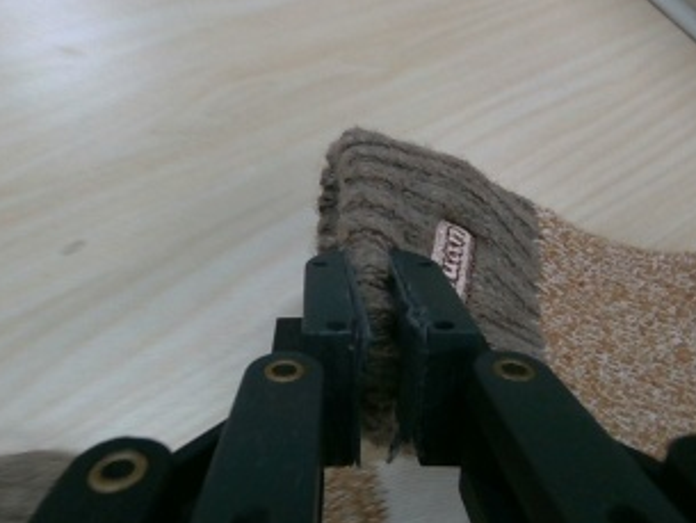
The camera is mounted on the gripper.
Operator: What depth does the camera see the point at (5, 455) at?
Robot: Roughly 15.9 centimeters from the viewpoint.
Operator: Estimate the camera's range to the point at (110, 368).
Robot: Estimated at 17.4 centimeters.
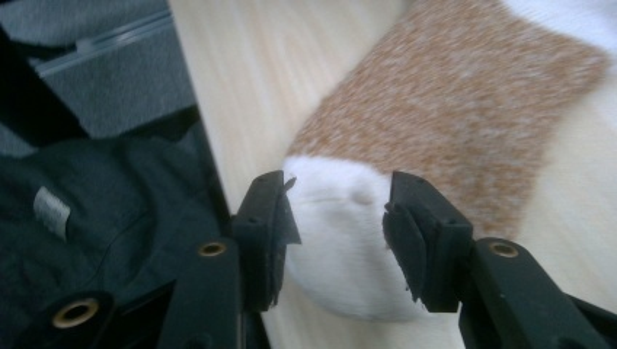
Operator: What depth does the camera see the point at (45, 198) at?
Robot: Roughly 23.1 centimeters from the viewpoint.
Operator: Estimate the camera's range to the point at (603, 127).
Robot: Estimated at 15.6 centimeters.
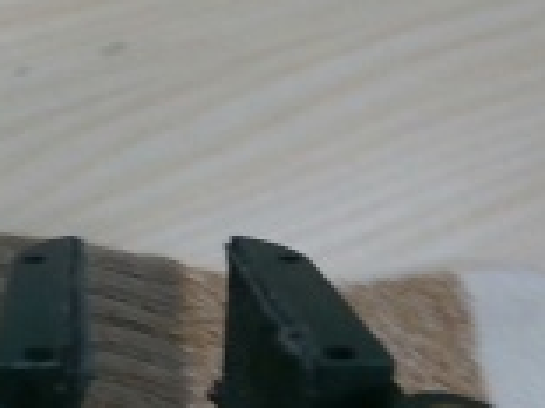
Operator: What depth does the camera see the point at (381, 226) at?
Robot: Roughly 25.4 centimeters from the viewpoint.
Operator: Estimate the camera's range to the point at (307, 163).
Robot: Estimated at 25.8 centimeters.
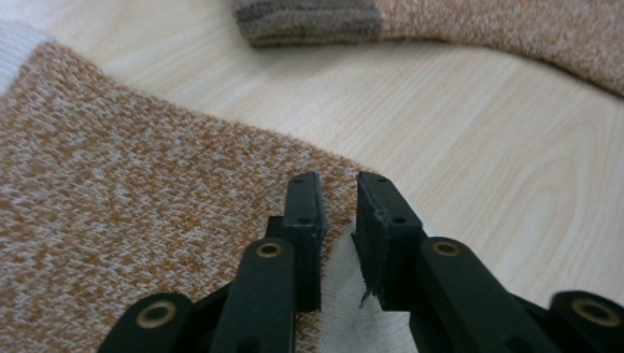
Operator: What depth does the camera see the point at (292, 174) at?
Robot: Roughly 11.1 centimeters from the viewpoint.
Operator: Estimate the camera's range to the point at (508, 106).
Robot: Estimated at 16.1 centimeters.
